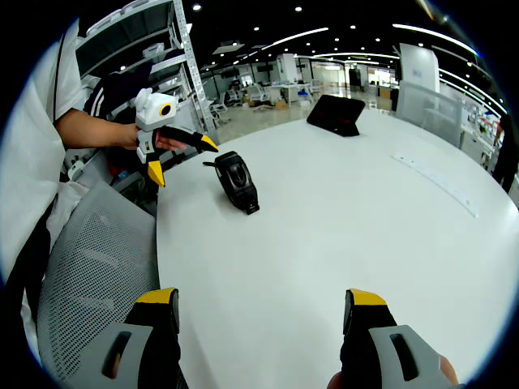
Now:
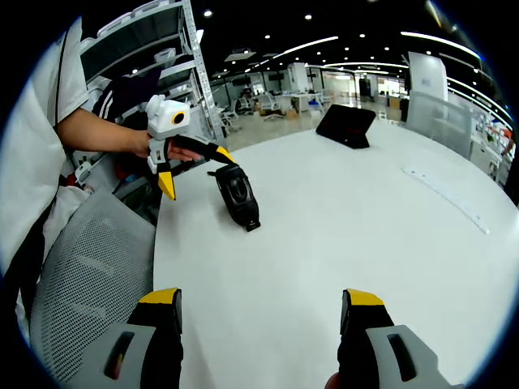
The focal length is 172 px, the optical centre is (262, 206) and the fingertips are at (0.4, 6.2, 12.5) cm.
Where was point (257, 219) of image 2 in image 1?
[256, 203]
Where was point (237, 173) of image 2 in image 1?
[236, 160]
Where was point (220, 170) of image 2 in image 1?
[218, 159]
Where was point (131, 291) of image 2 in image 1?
[137, 281]
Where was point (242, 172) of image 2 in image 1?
[241, 159]
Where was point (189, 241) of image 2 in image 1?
[191, 228]
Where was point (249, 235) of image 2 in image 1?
[248, 219]
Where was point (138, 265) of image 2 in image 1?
[142, 255]
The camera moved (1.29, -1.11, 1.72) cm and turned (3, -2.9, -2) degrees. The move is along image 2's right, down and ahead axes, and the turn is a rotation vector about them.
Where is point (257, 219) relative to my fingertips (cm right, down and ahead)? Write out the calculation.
Same point in image 1: (256, 203)
Lens distortion: small
Without the rotation = (256, 203) rotated by (-3, 2.9, 2) degrees = (265, 212)
Shift in x = 265 − 257 = 8 px, too small to triangulate
Depth ≈ 27.9 cm
Right of the camera = (x − centre x) × depth ÷ focal length = (257 − 262) × 27.9 ÷ 172 = -0.8 cm
Down from the camera = (y − centre y) × depth ÷ focal length = (219 − 206) × 27.9 ÷ 172 = 2.1 cm
From the fingertips = (right, down, depth) − fingertips = (-0.8, 2.1, 27.9) − (0.4, 6.2, 12.5) = (-1.2, -4.1, 15.4) cm
If I closed now, would that point be between the fingertips? no
